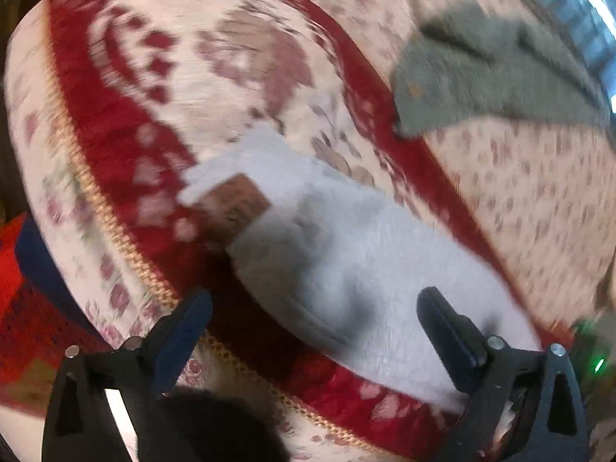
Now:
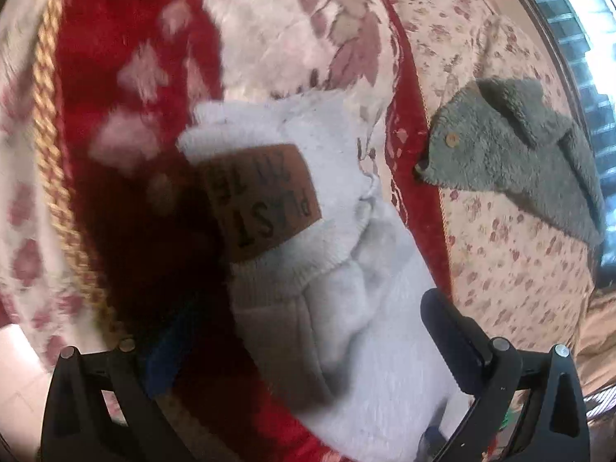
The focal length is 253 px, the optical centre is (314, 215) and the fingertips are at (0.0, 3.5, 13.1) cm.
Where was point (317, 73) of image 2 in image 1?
[255, 109]
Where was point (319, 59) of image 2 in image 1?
[250, 99]
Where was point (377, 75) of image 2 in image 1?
[314, 76]
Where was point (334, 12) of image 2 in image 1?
[244, 59]
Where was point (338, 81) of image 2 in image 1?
[276, 103]
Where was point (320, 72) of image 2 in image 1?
[257, 106]
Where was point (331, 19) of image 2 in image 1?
[245, 66]
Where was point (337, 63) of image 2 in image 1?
[267, 93]
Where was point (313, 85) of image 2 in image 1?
[258, 117]
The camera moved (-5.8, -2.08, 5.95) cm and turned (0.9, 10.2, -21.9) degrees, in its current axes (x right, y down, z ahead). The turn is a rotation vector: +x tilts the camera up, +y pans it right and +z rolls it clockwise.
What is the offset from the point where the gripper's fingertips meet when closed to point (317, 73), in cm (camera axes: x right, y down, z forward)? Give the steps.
Match in image 1: (255, 109)
Lens distortion: large, but it mostly cancels out here
Corrected for the turn = (255, 109) rotated by (-0.9, -10.2, 21.9) degrees = (253, 86)
Parallax in x = 253 - 317 = -64 px
Pixels from centre = 253 - 314 = -61 px
Depth = (focal length · move right - pixels from centre · move ahead) / parallax = (253 · (-5.8) - (-61) · 5.95) / (-64) = (-1467.4 - (-362.95)) / (-64) = -1104.45 / (-64) = 17.3 cm
Right of the camera ≈ 0.3 cm
Down from the camera ≈ -10.9 cm
From the fingertips = (right, down, depth) - fingertips = (0.3, -10.9, 17.3) - (0.0, 3.5, 13.1) = (0.3, -14.4, 4.2) cm
Between the fingers? no
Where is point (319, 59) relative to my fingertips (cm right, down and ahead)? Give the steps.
Match in image 1: (250, 99)
Lens distortion: large, but it mostly cancels out here
Corrected for the turn = (250, 99) rotated by (-0.9, -10.2, 21.9) degrees = (252, 74)
Parallax in x = 252 - 319 = -67 px
Pixels from centre = 252 - 314 = -62 px
Depth = (focal length · move right - pixels from centre · move ahead) / parallax = (253 · (-5.8) - (-62) · 5.95) / (-67) = (-1467.4 - (-368.9)) / (-67) = -1098.5 / (-67) = 16.4 cm
Right of the camera ≈ 0.4 cm
Down from the camera ≈ -11.8 cm
From the fingertips = (right, down, depth) - fingertips = (0.4, -11.8, 16.4) - (0.0, 3.5, 13.1) = (0.4, -15.3, 3.3) cm
Between the fingers? no
